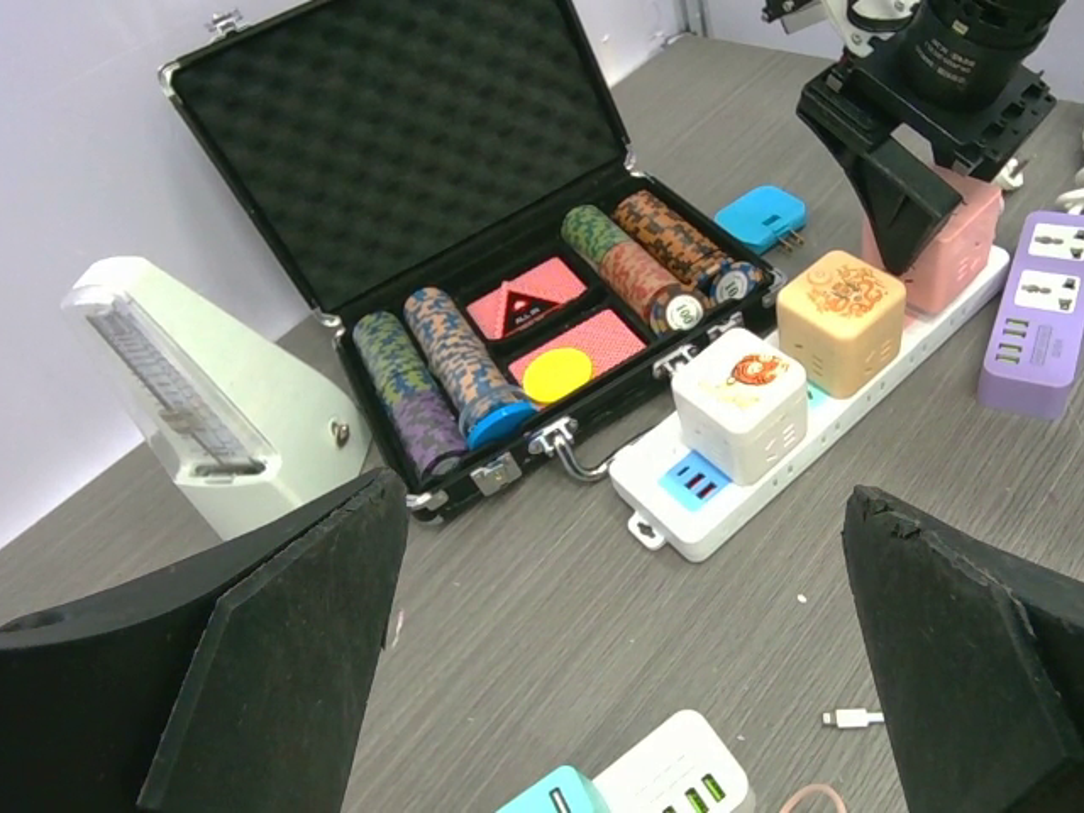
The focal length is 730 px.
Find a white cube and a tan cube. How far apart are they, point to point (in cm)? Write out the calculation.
White cube: at (742, 393), depth ≈ 38.6 cm
Tan cube: at (842, 304), depth ≈ 41.0 cm
Offset across the image ≈ 7.8 cm
Depth offset = 41.0 − 38.6 = 2.4 cm
Distance = √(offset across the image² + depth offset²) = √(7.8² + 2.4²) = 8.2 cm
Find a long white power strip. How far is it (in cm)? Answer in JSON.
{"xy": [691, 507], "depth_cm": 41.9}
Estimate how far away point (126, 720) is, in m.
0.067
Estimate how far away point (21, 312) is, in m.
0.532
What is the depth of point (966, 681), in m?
0.094
